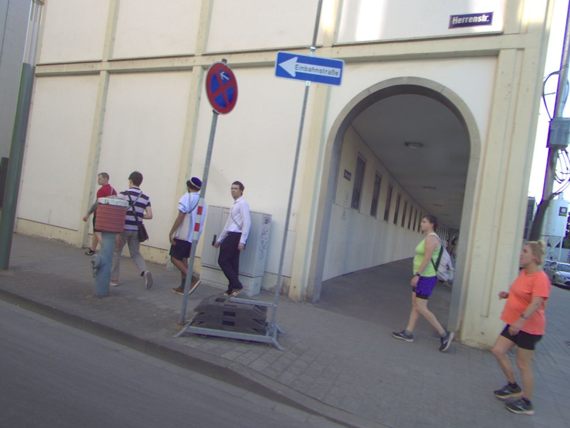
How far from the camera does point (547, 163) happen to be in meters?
4.94

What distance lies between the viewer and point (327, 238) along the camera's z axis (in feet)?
20.7

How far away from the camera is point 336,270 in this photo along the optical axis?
9.10 metres

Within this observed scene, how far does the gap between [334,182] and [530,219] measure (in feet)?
9.90

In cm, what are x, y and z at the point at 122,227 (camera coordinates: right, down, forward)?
(-232, 19, 508)

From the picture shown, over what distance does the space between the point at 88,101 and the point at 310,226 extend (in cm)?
652

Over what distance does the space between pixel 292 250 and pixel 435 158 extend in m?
6.85

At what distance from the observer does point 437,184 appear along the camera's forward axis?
50.3 ft

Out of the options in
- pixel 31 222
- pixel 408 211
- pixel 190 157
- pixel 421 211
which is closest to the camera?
pixel 190 157

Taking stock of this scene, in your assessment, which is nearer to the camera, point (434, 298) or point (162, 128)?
point (434, 298)

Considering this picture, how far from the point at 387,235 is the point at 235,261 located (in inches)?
440

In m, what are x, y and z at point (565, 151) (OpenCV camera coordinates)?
(3.98, -0.85, 4.90)

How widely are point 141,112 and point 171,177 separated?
1685 millimetres

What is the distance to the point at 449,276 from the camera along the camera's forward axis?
180 inches

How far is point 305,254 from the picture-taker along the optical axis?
19.9 feet

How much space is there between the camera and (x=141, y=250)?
18.8 feet

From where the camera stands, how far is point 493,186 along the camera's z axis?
16.2 ft

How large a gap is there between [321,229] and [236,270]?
5.18 ft

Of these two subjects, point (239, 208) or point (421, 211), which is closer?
point (239, 208)

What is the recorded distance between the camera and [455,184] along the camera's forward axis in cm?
1464

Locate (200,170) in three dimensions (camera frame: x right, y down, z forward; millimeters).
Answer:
(-1737, -849, 7270)

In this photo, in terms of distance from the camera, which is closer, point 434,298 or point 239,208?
point 434,298

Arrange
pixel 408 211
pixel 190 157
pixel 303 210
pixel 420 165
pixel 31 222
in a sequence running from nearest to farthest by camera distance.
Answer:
pixel 303 210 < pixel 190 157 < pixel 31 222 < pixel 420 165 < pixel 408 211
